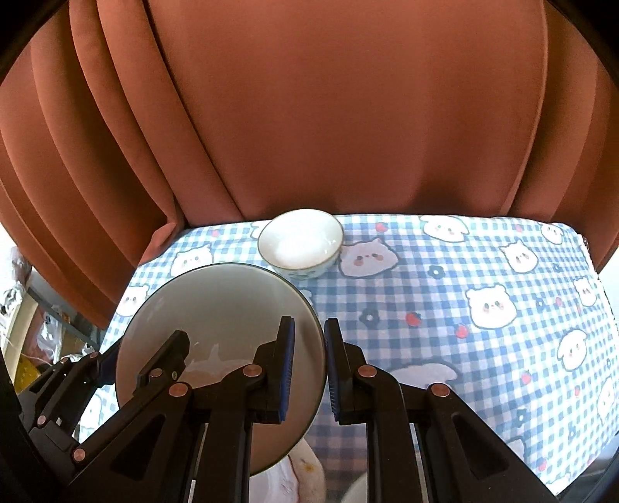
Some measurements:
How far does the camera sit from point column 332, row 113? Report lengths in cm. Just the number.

29.9

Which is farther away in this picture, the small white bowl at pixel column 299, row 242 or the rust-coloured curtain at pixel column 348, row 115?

small white bowl

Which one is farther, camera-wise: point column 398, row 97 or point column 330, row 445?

point column 398, row 97

